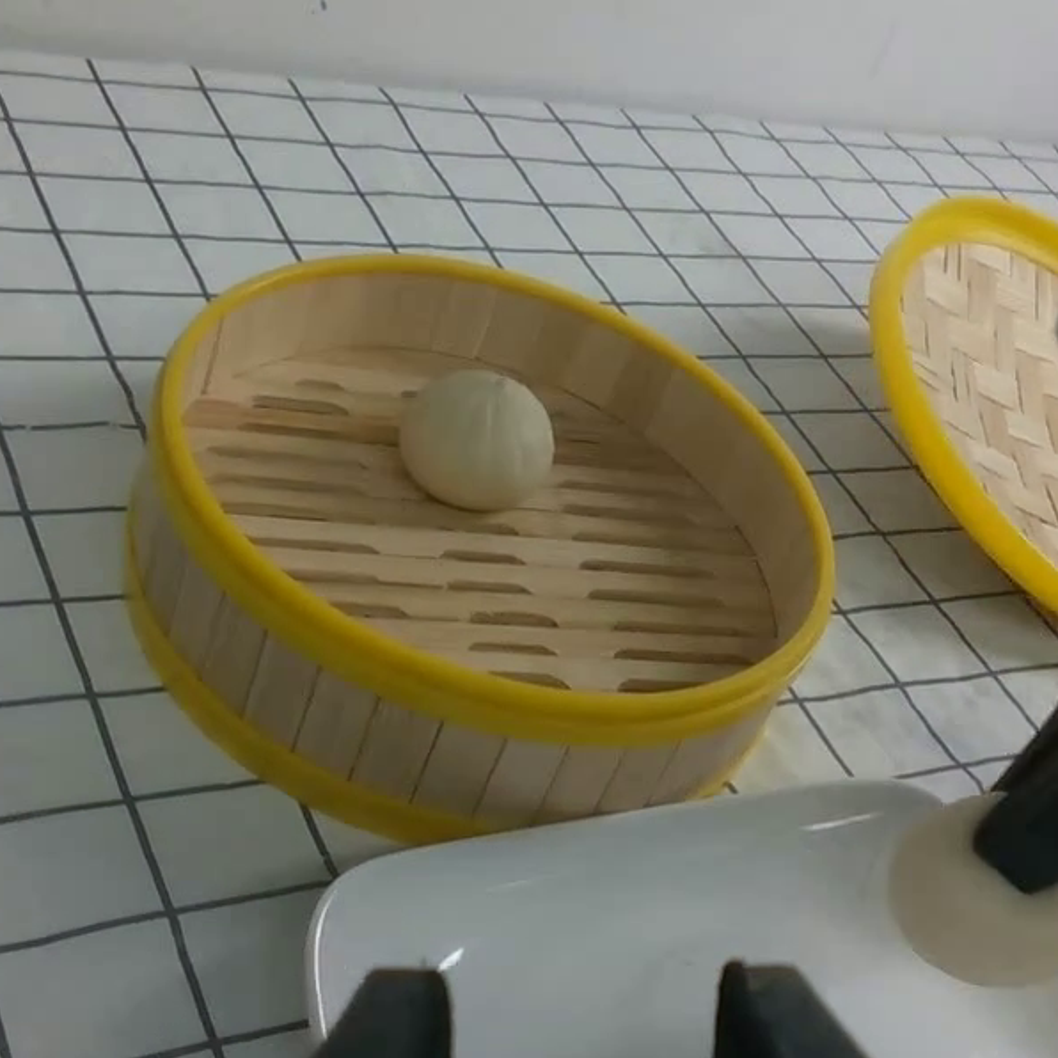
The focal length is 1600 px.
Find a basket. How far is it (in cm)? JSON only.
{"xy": [322, 618], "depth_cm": 42.3}
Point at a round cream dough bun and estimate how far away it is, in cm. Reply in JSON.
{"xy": [1000, 934], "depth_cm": 43.9}
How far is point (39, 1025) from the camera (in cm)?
38.1
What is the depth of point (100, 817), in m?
0.427
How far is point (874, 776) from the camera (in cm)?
50.5
